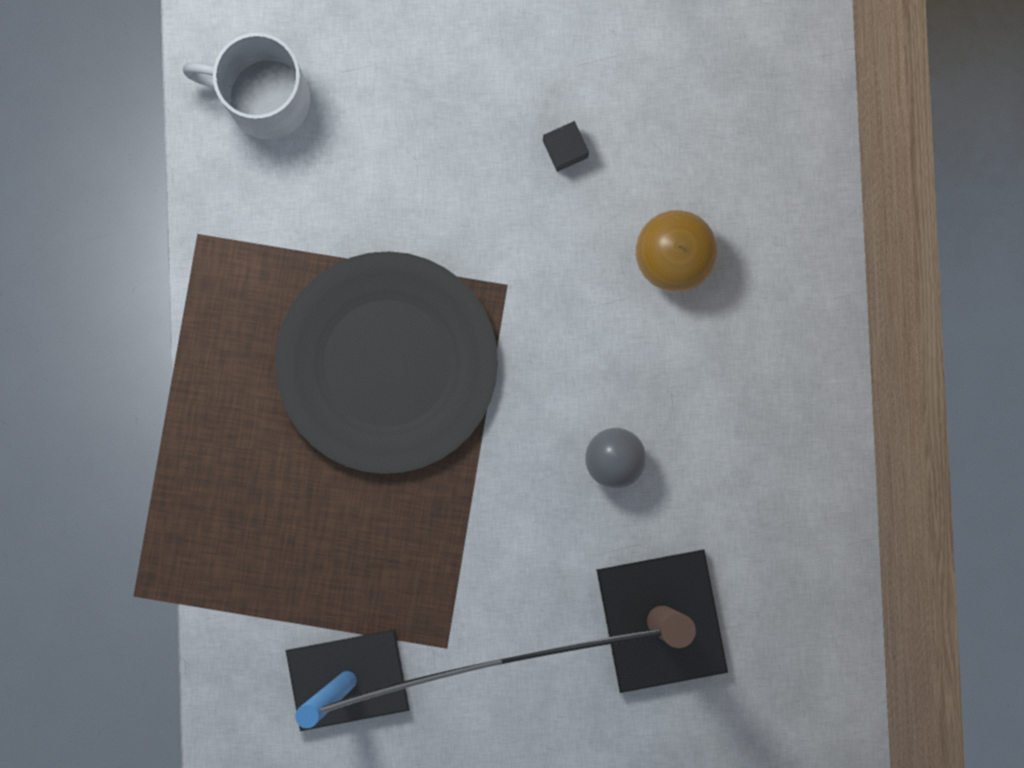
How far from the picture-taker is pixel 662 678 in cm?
207.0

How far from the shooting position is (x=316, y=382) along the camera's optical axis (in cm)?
209.7

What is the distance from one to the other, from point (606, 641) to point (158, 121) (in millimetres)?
1432

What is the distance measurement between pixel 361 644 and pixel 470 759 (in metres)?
0.15

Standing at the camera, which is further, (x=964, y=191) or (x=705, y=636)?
(x=964, y=191)

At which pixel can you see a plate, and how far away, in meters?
[386,362], 2.102 meters

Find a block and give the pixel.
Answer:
(565, 146)

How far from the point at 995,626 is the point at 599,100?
4.042ft

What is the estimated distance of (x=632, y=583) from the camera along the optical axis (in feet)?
6.81

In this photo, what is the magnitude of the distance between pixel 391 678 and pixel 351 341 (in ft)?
1.08

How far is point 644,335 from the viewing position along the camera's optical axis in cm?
210.8

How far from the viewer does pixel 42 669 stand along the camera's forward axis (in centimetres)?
301.0

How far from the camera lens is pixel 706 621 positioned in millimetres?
2074

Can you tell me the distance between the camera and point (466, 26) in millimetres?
2129

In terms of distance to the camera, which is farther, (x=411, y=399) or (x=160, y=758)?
(x=160, y=758)

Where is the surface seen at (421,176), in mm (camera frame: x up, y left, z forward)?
(204, 89, 2119)

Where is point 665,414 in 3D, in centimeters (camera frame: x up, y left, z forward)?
(-3.0, -14.9, 210.3)

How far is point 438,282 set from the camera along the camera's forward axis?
2.10 meters

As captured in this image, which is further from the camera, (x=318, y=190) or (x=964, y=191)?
(x=964, y=191)
